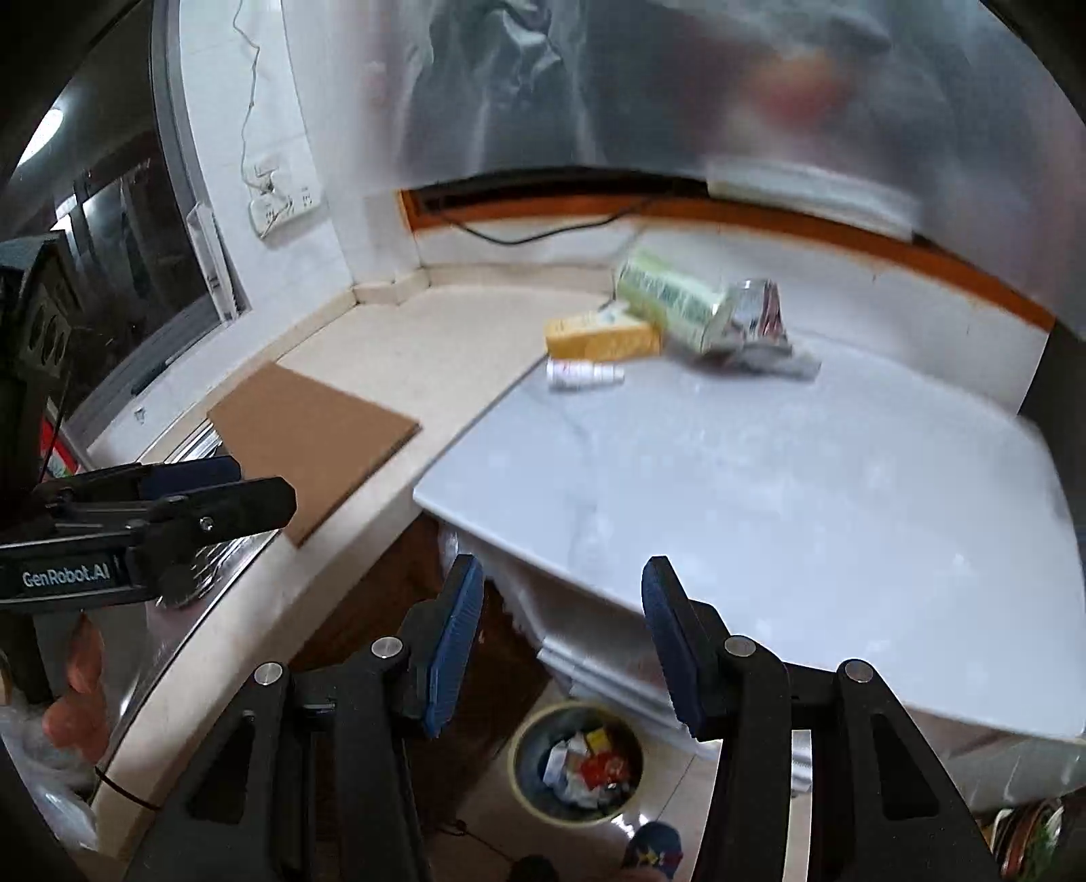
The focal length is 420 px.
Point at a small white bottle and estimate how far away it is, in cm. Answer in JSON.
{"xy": [584, 374], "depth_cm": 38.5}
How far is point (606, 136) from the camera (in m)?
0.357
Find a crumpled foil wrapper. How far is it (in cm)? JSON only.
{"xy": [754, 319], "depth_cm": 37.8}
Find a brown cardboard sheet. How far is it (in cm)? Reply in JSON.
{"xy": [313, 435], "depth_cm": 40.9}
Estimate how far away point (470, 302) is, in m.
0.601
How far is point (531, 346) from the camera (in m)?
0.465
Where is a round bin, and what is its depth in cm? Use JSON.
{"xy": [577, 764], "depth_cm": 69.1}
